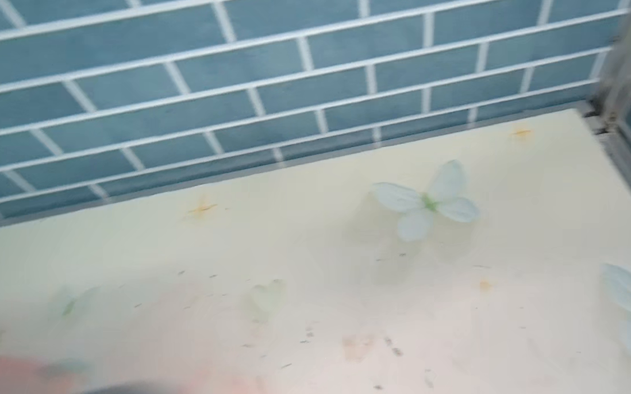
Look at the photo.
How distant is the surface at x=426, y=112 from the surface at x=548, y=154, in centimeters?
15
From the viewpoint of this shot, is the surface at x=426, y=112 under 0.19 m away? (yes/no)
no
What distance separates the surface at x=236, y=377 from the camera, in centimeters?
34
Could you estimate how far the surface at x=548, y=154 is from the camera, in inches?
16
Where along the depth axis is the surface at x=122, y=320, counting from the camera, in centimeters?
41
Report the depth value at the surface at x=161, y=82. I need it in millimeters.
430
